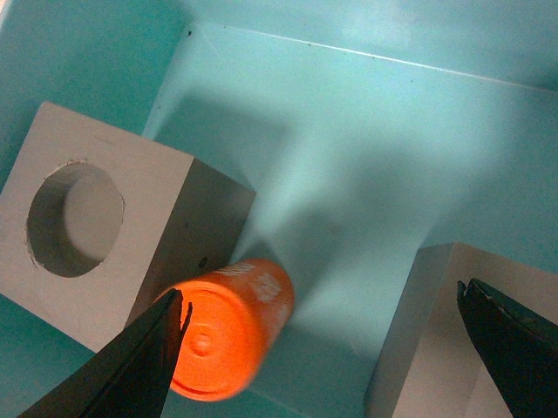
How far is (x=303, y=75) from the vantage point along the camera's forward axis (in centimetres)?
22.5

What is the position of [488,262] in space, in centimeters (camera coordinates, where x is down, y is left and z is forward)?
(1.6, -6.9, 11.3)

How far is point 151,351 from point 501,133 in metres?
0.205

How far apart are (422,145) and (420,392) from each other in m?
0.137

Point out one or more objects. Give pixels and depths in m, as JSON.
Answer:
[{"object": "orange cylinder", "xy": [228, 329], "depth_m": 0.128}]

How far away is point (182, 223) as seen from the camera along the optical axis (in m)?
0.151

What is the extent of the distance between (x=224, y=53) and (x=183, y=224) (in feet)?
0.481

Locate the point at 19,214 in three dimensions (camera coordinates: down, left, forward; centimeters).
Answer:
(0.1, 12.1, 16.0)

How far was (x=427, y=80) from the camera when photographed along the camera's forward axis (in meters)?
0.205

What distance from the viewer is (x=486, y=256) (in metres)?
0.114

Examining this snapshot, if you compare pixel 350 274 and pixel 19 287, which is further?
pixel 350 274

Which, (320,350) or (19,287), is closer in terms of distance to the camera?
(19,287)

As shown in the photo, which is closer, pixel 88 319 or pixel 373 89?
pixel 88 319

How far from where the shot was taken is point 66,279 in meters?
0.149

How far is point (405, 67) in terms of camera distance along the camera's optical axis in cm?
21.0

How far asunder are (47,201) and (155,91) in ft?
0.382

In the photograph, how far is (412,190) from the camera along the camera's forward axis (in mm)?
199

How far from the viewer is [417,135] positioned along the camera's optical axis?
7.97 inches
